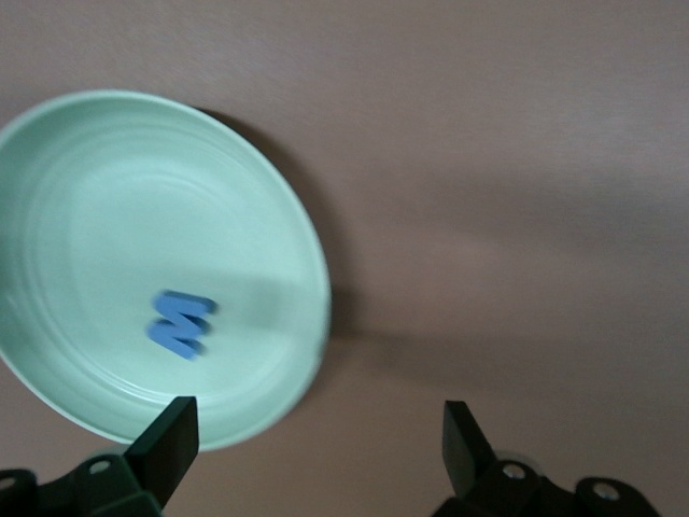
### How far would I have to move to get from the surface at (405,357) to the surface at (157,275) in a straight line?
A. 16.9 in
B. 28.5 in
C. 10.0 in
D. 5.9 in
D.

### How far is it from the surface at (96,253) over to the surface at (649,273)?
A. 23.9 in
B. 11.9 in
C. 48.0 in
B.

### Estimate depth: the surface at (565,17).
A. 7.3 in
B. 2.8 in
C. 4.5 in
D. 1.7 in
A.

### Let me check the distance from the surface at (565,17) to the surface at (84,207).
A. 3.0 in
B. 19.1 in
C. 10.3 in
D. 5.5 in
C.

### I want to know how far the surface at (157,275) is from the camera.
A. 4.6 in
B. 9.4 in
B.

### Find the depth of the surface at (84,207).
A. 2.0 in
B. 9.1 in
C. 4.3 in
B.

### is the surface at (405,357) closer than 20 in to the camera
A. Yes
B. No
A.

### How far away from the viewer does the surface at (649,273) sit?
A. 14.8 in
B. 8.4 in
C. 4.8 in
B.

